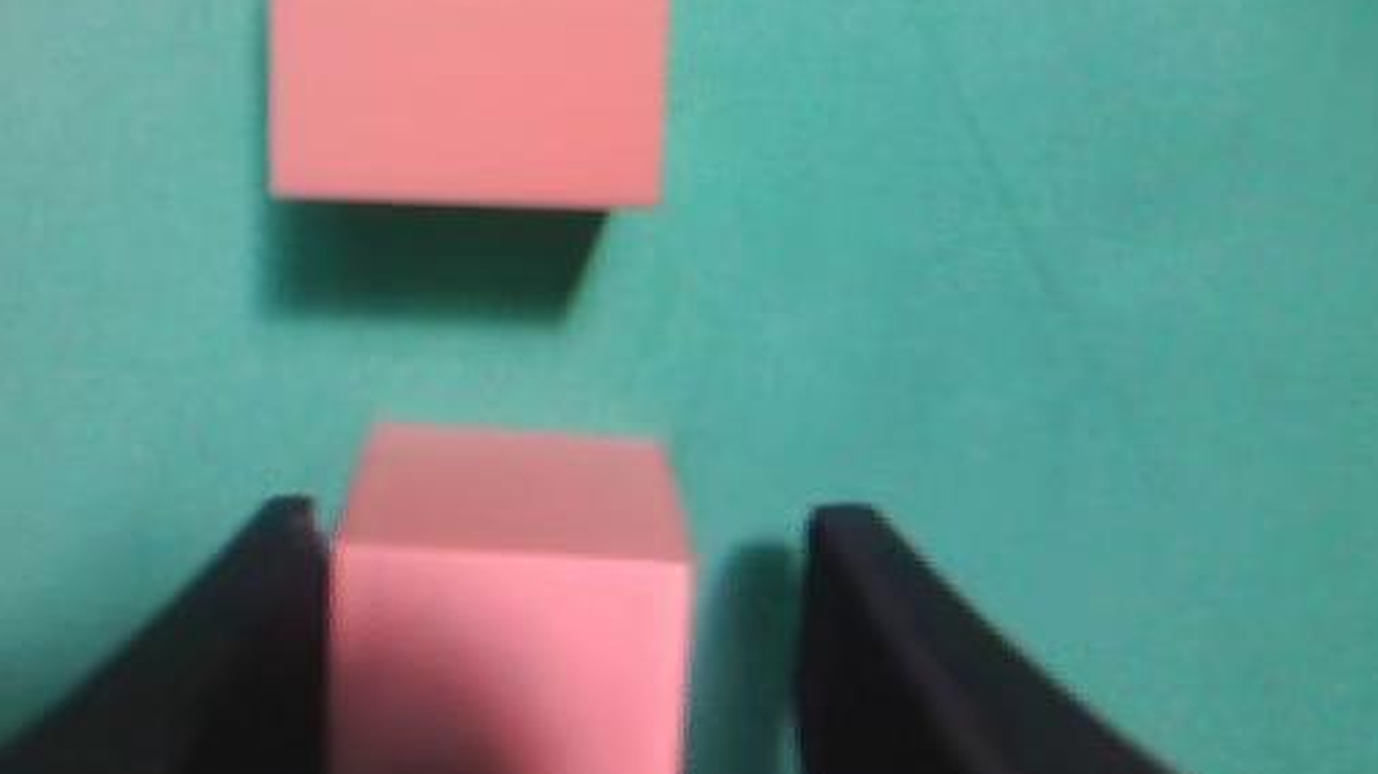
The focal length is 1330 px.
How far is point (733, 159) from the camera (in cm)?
13.4
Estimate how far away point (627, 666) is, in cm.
10.3
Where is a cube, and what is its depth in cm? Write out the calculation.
Location: (507, 568)
Edges: (330, 652), (687, 670)
Span in pixels = sqrt((687 - 330)^2 + (670 - 652)^2) = 357 px
Real span: about 2.7 cm
Depth = focal length * real span / span in pixels = 1330 * 2.7 / 357 = 10.1 cm
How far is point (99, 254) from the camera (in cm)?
13.3
